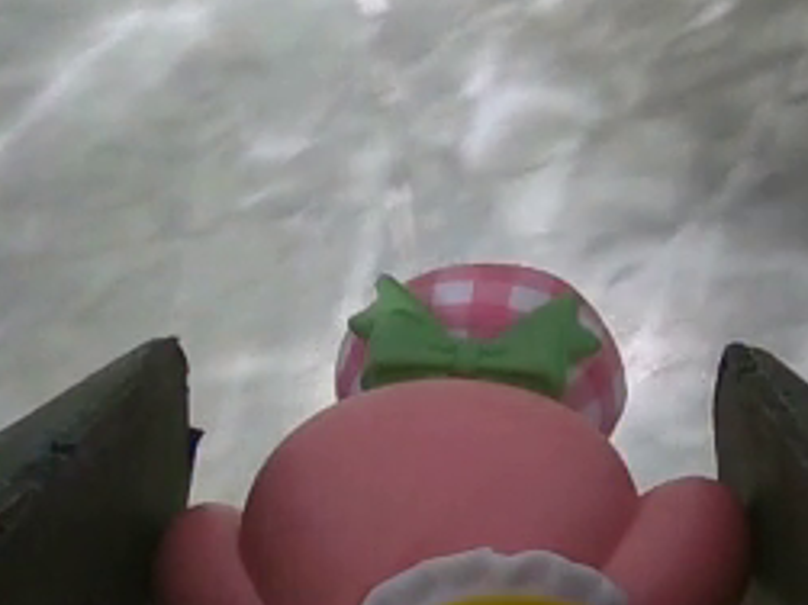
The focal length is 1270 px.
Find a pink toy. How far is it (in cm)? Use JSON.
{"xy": [449, 574], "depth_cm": 10.6}
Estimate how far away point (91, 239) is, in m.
0.25
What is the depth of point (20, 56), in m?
0.25
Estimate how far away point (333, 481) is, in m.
0.12
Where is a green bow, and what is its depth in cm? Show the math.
Position in the image: (532, 355)
Edges: (352, 331), (599, 344)
Apparent size = sqrt((599 - 352)**2 + (344 - 331)**2) = 247 px
Real size ~ 3.2 cm
Depth = focal length * real size / apparent size = 1270 * 3.2 / 247 = 16.5 cm
